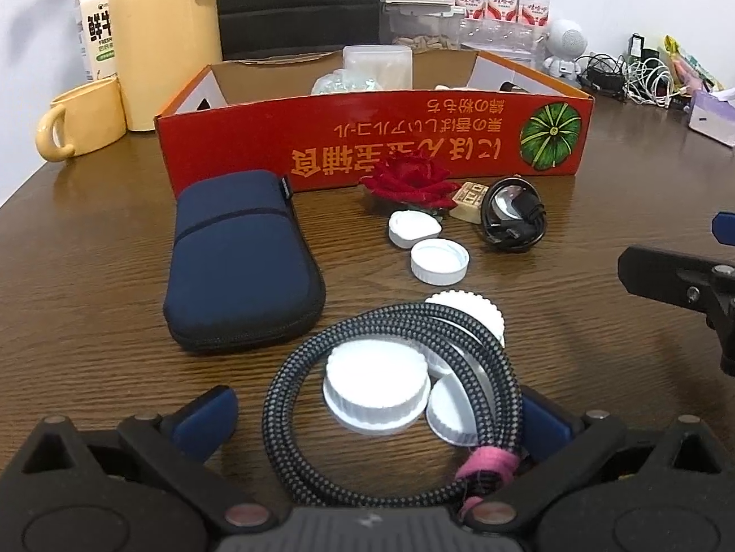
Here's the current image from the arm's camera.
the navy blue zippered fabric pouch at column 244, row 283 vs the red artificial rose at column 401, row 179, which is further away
The red artificial rose lies farther out.
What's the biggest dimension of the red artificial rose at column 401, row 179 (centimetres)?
Estimated 5.2 centimetres.
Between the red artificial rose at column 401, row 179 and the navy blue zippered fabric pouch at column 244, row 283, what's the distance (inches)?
About 4.8 inches apart.
